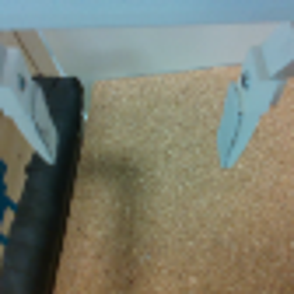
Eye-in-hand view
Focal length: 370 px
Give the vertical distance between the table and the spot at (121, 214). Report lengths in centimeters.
0.0

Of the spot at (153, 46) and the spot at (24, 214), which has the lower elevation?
spot at (153, 46)

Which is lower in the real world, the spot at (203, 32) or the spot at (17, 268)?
spot at (203, 32)

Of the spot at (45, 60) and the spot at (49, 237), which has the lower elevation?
spot at (45, 60)

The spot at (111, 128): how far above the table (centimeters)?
0.0

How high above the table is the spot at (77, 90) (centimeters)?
15.2

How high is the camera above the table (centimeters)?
36.3

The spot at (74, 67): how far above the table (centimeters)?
2.9

